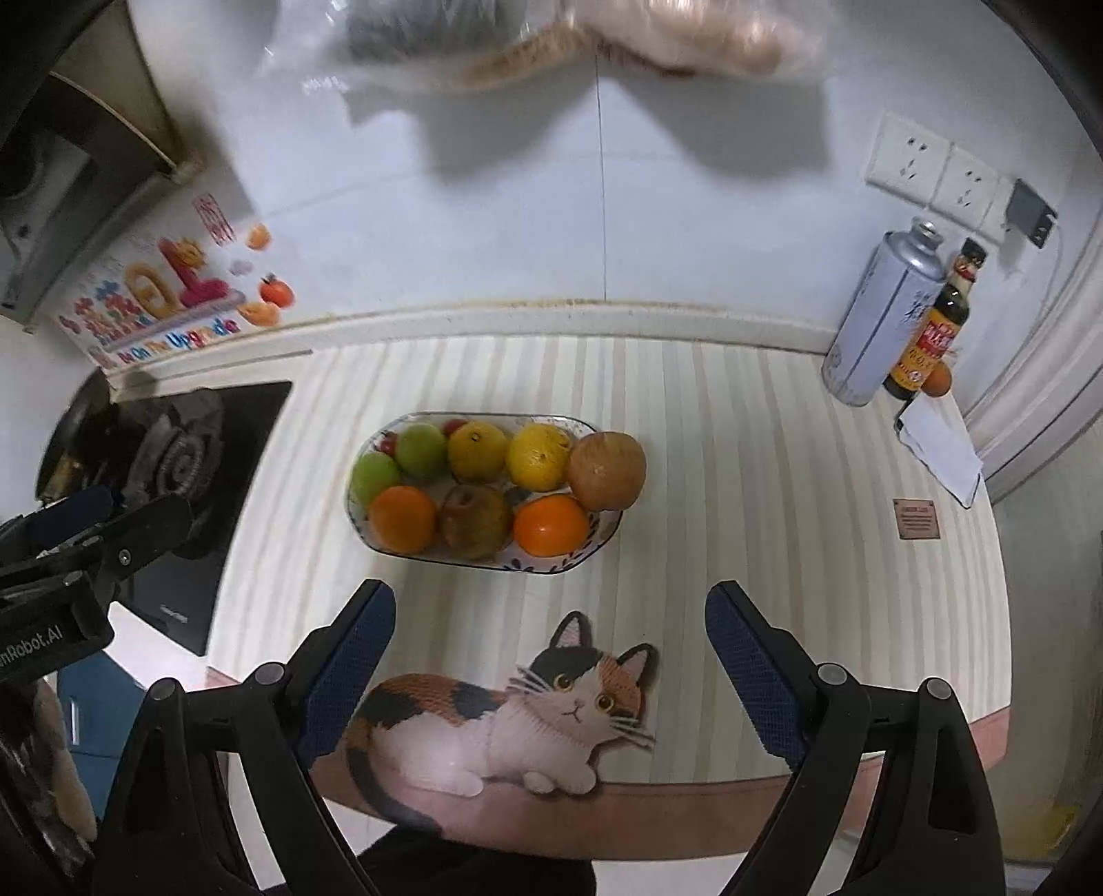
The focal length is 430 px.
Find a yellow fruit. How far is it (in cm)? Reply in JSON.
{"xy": [538, 452], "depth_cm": 36.2}
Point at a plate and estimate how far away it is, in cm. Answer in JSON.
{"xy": [511, 558], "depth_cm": 36.6}
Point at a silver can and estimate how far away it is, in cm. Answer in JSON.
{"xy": [879, 340], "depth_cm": 33.5}
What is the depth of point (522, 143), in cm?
30.1
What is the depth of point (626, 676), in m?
0.326
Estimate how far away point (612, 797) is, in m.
0.275
